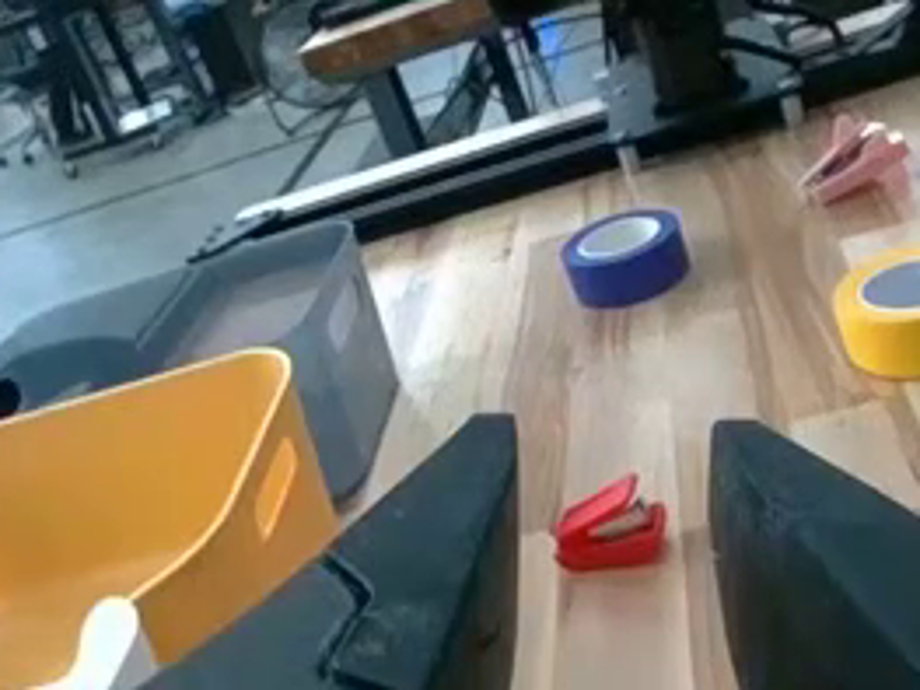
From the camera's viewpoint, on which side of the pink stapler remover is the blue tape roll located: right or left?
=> Left.
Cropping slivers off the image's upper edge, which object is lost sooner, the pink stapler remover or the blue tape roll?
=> The pink stapler remover.
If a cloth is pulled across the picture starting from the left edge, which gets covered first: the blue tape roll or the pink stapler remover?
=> The blue tape roll.
